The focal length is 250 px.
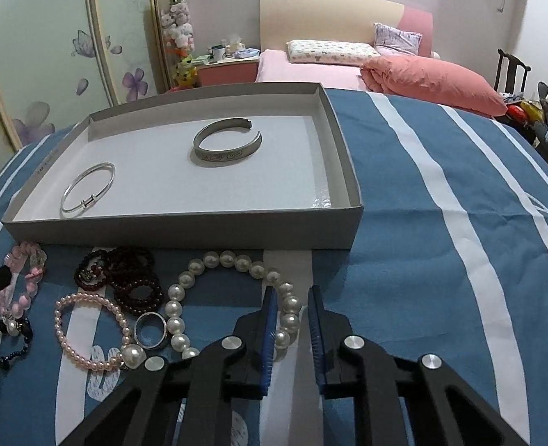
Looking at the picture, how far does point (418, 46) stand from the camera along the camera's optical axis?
148.2 cm

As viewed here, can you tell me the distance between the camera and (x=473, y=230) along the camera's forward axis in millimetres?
148

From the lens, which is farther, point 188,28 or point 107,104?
point 188,28

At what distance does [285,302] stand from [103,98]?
1.646 metres

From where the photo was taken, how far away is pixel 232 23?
1560 mm

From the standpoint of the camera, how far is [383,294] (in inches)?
4.88

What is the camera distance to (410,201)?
16.9cm

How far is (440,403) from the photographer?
0.040 m

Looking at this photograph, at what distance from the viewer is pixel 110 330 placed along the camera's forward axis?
0.378 ft

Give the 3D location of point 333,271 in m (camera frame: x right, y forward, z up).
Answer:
(0.033, 0.136, -0.027)

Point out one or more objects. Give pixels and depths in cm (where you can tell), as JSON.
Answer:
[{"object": "silver ring", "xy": [154, 344]}, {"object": "white pearl necklace", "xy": [179, 293]}, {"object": "pink bead bracelet", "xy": [21, 303]}, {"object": "wide silver cuff", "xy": [224, 156], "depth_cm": 20.4}, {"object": "grey cardboard tray", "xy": [179, 231], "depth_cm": 13.0}, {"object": "pink pearl bracelet", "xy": [88, 363]}]

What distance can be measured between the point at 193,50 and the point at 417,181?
2159 millimetres

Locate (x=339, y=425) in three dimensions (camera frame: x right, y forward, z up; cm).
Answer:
(2.7, 8.2, -8.9)

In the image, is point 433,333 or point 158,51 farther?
point 158,51

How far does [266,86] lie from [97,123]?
0.794 feet

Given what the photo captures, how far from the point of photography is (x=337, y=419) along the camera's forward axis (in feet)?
0.277

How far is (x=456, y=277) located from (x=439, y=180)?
9.8 centimetres
